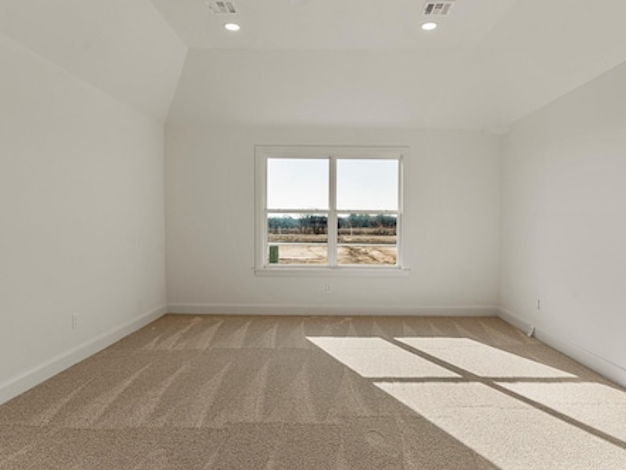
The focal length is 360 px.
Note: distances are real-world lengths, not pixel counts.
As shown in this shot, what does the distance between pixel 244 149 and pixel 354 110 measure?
4.83 ft

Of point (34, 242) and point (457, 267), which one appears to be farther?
point (457, 267)

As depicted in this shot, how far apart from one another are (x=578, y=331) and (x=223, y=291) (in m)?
3.85

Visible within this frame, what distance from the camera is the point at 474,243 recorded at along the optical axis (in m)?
4.49

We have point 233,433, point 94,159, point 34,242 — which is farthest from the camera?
point 94,159

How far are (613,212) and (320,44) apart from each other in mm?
2918

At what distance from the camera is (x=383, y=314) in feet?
15.0

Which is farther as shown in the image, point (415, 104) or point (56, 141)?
point (415, 104)

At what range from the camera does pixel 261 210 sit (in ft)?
15.4

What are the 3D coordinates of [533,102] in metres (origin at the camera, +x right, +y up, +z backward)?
(2.30, 1.37, -3.59)

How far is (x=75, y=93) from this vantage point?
3.06 metres

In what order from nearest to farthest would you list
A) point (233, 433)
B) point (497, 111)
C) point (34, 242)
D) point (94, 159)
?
point (233, 433), point (34, 242), point (94, 159), point (497, 111)

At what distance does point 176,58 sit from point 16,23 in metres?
1.48

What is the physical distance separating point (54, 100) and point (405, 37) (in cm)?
298

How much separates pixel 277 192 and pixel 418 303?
2347 mm

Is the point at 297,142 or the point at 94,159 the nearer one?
the point at 94,159

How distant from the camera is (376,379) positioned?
2.70 meters

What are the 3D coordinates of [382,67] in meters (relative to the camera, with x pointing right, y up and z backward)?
(0.74, 1.76, -3.71)

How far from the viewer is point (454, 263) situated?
14.8 feet

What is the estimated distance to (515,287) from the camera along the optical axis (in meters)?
4.07

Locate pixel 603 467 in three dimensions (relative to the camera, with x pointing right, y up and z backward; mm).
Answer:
(1429, -1139, -1670)

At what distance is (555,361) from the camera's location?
2991mm

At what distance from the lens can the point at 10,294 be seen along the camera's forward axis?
2480 millimetres
